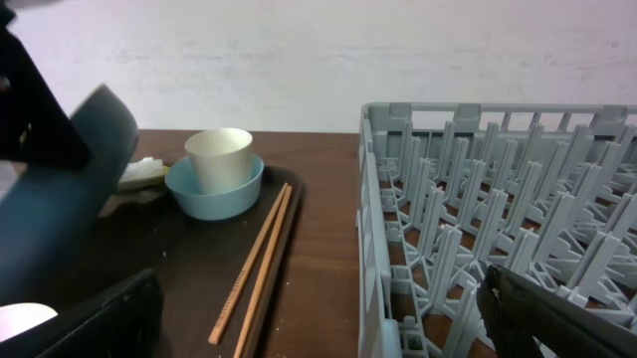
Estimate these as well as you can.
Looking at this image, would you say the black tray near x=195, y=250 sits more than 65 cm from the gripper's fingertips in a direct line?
Nope
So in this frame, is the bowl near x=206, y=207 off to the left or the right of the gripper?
Left
